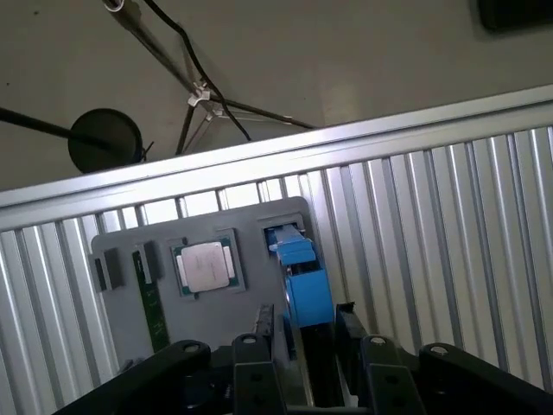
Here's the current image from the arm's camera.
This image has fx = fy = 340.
delta depth the spot at pixel x=468, y=23 vs the spot at pixel x=381, y=141, in centimeters?
=> approx. 79.2 cm
For this image, determine the depth of the small square silver chip @ x=206, y=265. Answer in centimeters.
=> approx. 31.0 cm
Compare the depth of the spot at pixel x=248, y=137 and the thin green memory stick @ x=154, y=316; which is closer to the camera?
=> the thin green memory stick @ x=154, y=316
How much distance lies between the small square silver chip @ x=206, y=265 and the thin green memory stick @ x=154, y=316, point to point, in centimeters?
=> approx. 6.6 cm
What's the distance to the spot at pixel x=229, y=360 from the camera position, in centimeters?
=> approx. 11.1 cm
Judging from the image, how far is the spot at pixel x=229, y=360 from the spot at pixel x=530, y=47, in centimeters?
=> approx. 145.1 cm
Report the depth value at the spot at pixel x=22, y=45. Answer in centimeters.
=> approx. 111.4 cm
Who is nearer to the camera, the spot at pixel x=285, y=150 or the spot at pixel x=530, y=47?
=> the spot at pixel x=285, y=150
